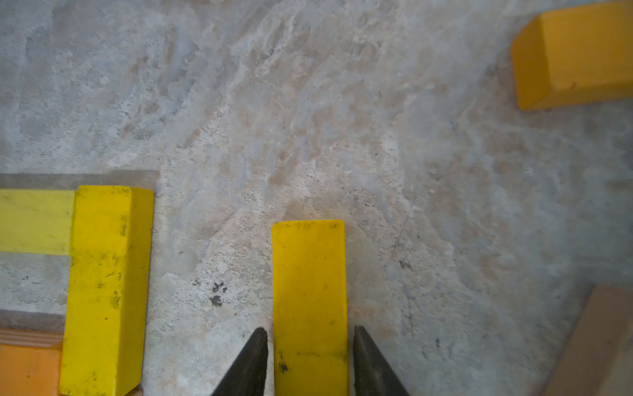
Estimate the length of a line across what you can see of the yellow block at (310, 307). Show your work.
Physical size ≈ 2.9 cm
Opposite edges: (274, 309), (346, 307)
Apparent size = sqrt((346 - 274)^2 + (309 - 307)^2) = 72 px
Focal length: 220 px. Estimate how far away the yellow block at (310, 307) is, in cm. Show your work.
Depth = focal length * physical size / apparent size = 220 * 2.9 / 72 = 8.9 cm
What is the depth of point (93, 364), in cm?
10.1
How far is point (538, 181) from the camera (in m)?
0.10
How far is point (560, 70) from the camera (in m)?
0.08
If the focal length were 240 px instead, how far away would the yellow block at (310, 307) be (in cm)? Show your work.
Depth = focal length * physical size / apparent size = 240 * 2.9 / 72 = 9.7 cm
